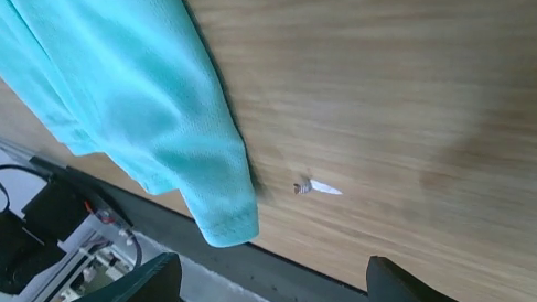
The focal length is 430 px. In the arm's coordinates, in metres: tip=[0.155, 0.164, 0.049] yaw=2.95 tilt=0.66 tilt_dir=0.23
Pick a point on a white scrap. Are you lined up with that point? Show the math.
White scrap: pixel (320, 189)
Going straight down, the gripper lands at: (334, 175)
Error right in the image: about -0.004 m
Error up in the image: about -0.015 m
Image right, in the arm's axes = (cos(yaw), sin(yaw)) = (cos(2.95), sin(2.95)) = (-0.982, 0.190)
Image up, in the arm's axes = (-sin(yaw), cos(yaw)) = (-0.190, -0.982)
Move = error right * image right + error up * image up = -0.004 * (-0.982, 0.190) + (-0.015) * (-0.190, -0.982) = (0.007, 0.014) m
Target = tip + move = (0.155, 0.164) + (0.007, 0.014) = (0.162, 0.178) m
Distance to move = sqrt(0.007^2 + 0.014^2) = 0.016 m
Lined up (within 0.02 m)? 0.016 < 0.02, so yes
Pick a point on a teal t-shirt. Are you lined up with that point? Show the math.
Teal t-shirt: pixel (101, 63)
Going straight down, the gripper lands at: (334, 175)
Error right in the image: about -0.103 m
Error up in the image: about 0.011 m
Image right, in the arm's axes = (cos(yaw), sin(yaw)) = (cos(2.95), sin(2.95)) = (-0.982, 0.190)
Image up, in the arm's axes = (-sin(yaw), cos(yaw)) = (-0.190, -0.982)
Move = error right * image right + error up * image up = -0.103 * (-0.982, 0.190) + 0.011 * (-0.190, -0.982) = (0.099, -0.030) m
Target = tip + move = (0.155, 0.164) + (0.099, -0.030) = (0.254, 0.134) m
Distance to move = sqrt(0.099^2 + (-0.030)^2) = 0.103 m
Lined up (within 0.02 m)? 0.103 >= 0.02, so no
